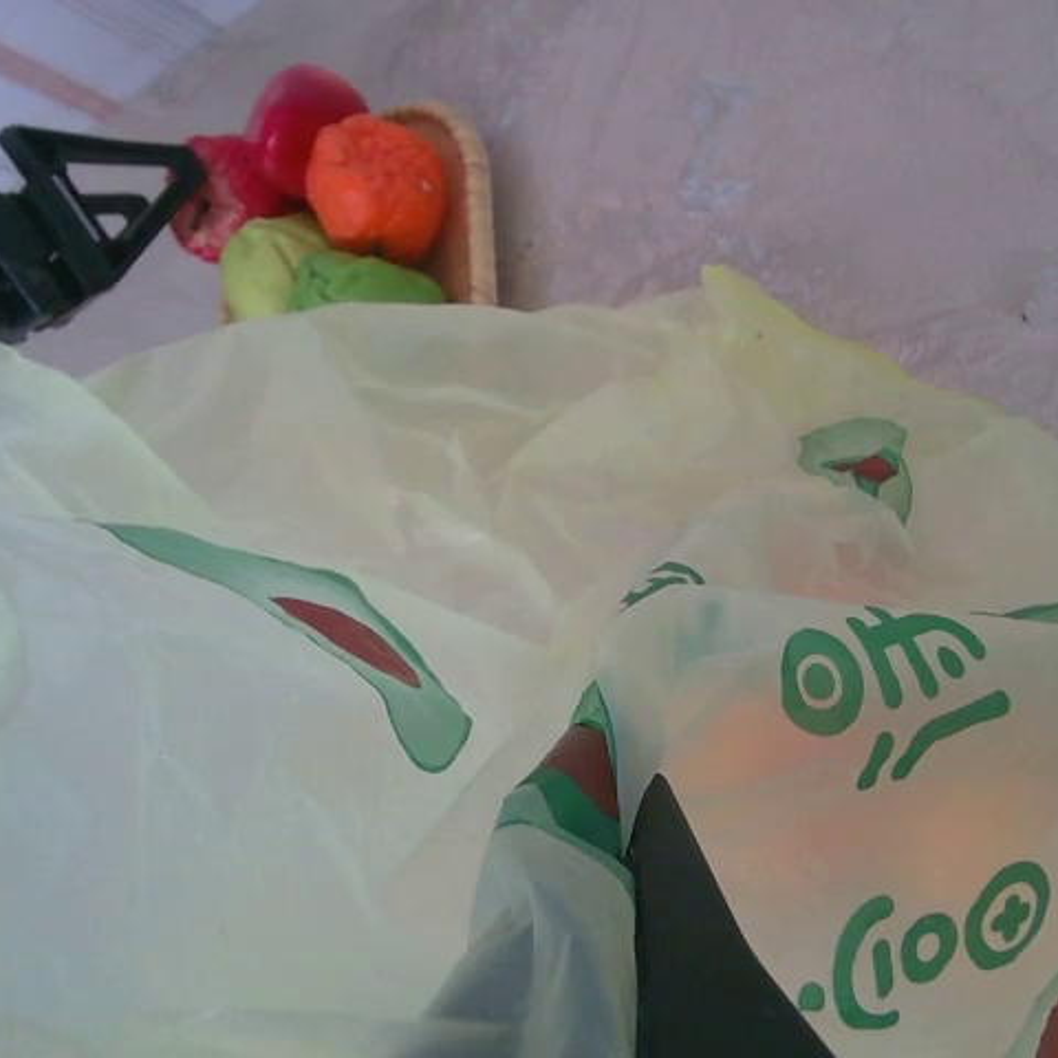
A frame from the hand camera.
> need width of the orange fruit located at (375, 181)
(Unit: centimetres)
6.0 cm
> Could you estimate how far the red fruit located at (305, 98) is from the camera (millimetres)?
381 mm
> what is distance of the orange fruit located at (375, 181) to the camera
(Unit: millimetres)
366 mm
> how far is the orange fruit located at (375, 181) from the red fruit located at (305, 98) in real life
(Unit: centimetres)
5.8 cm
